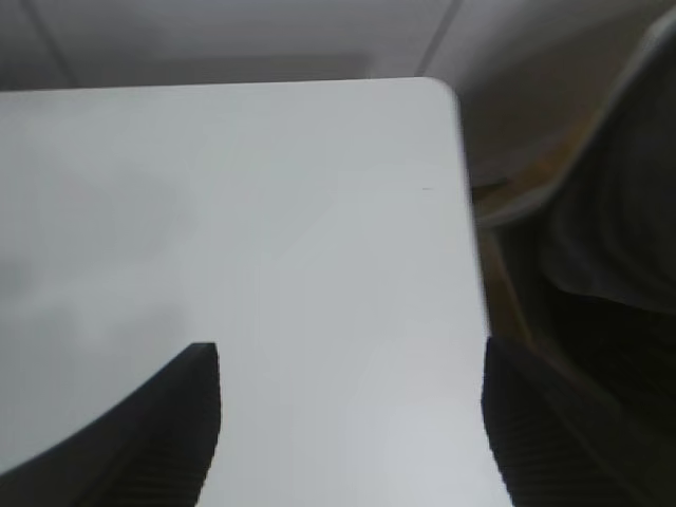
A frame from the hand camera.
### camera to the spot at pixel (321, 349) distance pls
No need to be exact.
That's 0.40 m.

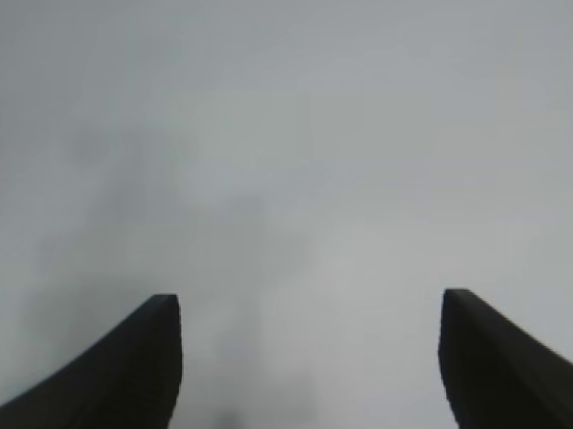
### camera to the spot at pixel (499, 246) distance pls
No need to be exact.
That's 0.36 m.

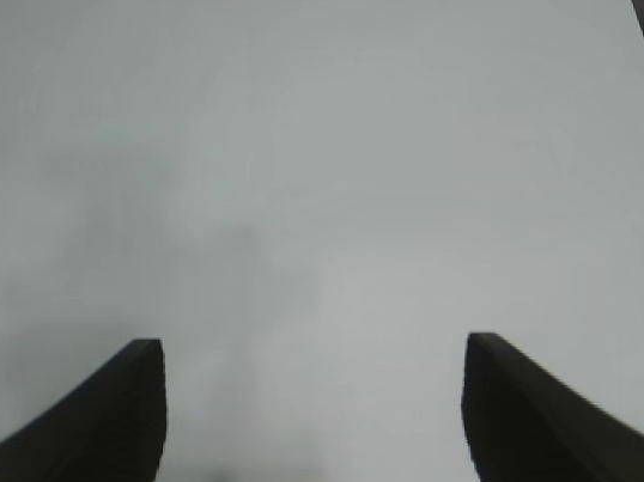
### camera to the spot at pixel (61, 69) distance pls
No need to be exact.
That's 0.43 m.

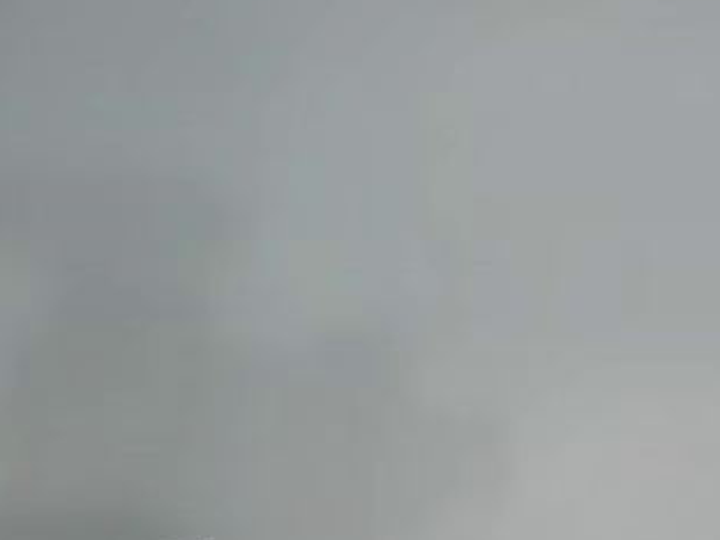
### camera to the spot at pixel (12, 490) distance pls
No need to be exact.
That's 0.35 m.

